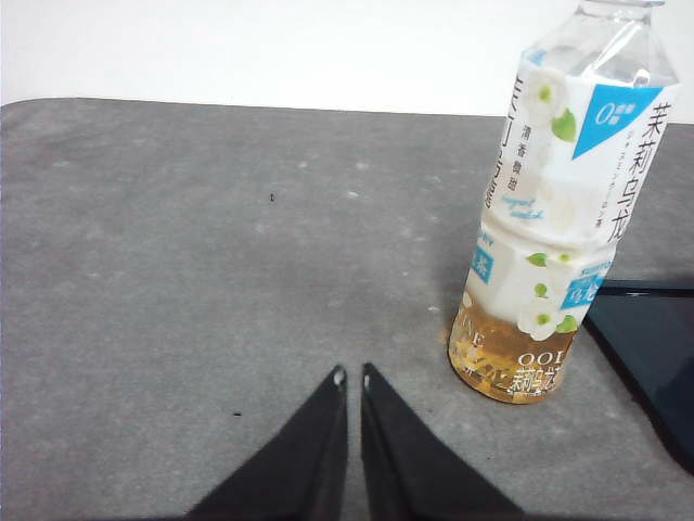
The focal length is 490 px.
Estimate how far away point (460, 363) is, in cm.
28.0
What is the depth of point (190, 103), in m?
0.679
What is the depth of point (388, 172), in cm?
52.8
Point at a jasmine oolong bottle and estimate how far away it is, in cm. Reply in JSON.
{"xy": [596, 84], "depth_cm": 16.8}
